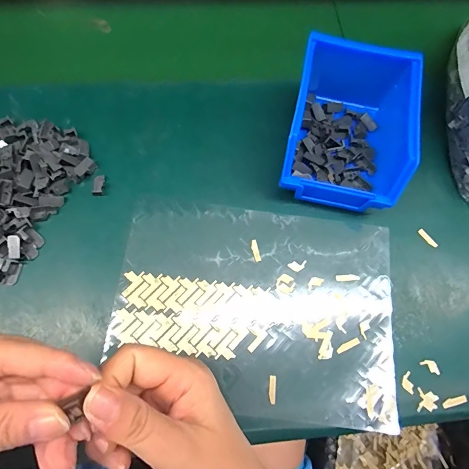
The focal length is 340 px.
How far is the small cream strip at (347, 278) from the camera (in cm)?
31.9
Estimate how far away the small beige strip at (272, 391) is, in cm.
28.5
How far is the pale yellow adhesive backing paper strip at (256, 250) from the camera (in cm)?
32.3
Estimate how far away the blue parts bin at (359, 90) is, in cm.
32.7
